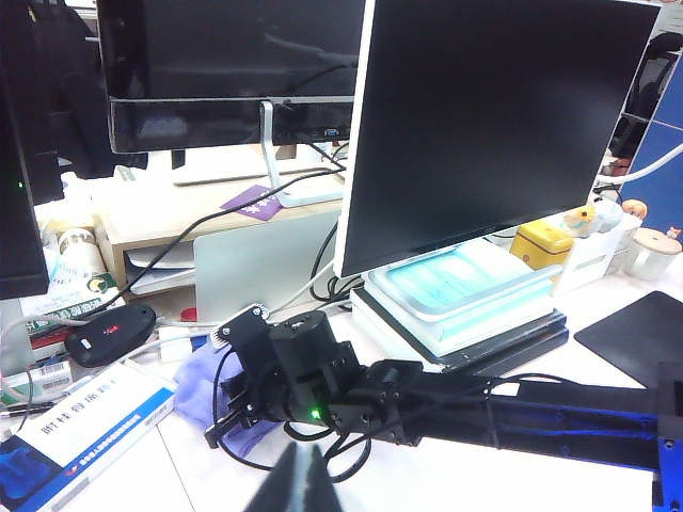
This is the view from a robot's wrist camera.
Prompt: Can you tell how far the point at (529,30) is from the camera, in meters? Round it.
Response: 0.54

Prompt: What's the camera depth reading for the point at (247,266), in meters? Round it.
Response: 0.71

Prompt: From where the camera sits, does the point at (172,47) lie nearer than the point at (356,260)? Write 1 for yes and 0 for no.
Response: 0

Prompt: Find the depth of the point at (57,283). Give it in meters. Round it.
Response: 0.65

